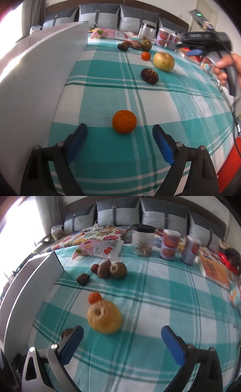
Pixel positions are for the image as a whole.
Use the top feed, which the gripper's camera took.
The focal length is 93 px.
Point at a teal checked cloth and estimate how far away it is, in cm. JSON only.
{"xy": [173, 105], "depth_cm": 16.7}
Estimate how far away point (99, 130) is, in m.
0.118
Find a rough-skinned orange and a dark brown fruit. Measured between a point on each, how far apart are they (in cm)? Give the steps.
Rough-skinned orange: pixel (124, 121), depth ≈ 10.8 cm
Dark brown fruit: pixel (149, 75), depth ≈ 18.9 cm
Difference across the image ≈ 9.7 cm
Depth difference = 18.9 - 10.8 = 8.1 cm
Distance = sqrt(difference across the image^2 + depth difference^2) = sqrt(9.7^2 + 8.1^2) = 12.6 cm
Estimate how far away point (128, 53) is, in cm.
28.7
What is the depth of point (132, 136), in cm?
11.9
